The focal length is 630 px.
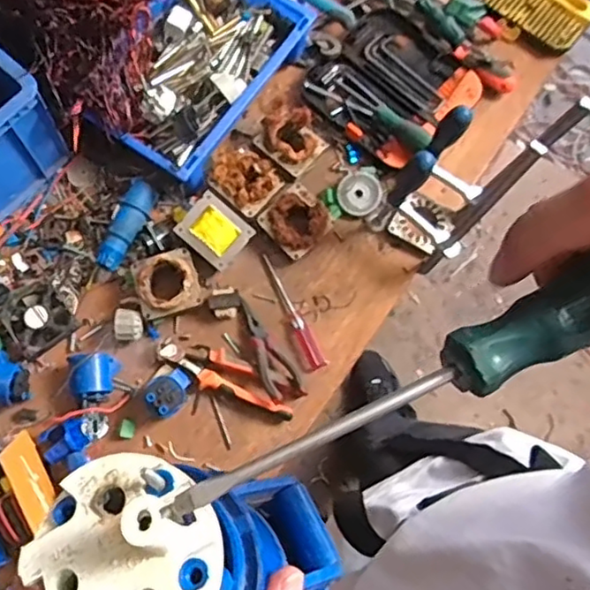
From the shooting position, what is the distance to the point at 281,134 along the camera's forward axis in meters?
0.900

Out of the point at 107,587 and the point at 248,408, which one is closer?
the point at 107,587

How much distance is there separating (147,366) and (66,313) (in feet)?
0.432

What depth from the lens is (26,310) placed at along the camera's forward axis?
31.87 inches

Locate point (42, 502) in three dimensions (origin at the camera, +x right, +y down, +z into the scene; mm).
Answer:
(-303, 247, 727)

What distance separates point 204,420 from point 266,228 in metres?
0.273

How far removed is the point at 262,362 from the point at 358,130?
0.366 metres

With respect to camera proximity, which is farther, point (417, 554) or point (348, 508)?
point (348, 508)

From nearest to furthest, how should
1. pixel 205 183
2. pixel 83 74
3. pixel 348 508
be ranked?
pixel 348 508 < pixel 83 74 < pixel 205 183

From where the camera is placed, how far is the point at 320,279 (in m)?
0.876

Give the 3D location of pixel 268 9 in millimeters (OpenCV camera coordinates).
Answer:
(-42, -415, 897)

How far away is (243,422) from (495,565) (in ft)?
1.550

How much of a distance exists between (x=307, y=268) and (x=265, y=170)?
0.149 meters

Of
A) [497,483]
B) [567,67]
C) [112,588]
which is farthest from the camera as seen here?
[567,67]

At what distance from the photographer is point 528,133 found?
6.212 ft

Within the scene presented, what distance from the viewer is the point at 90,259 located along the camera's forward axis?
0.860m

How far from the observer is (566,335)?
8.11 inches

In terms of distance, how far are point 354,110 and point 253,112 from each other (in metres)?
0.151

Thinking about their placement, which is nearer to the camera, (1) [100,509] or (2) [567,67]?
(1) [100,509]

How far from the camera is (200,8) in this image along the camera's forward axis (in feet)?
2.893

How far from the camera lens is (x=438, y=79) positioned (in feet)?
3.223

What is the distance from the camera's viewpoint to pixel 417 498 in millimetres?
568

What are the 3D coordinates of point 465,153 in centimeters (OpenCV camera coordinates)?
(25.1, -21.4, 96.9)
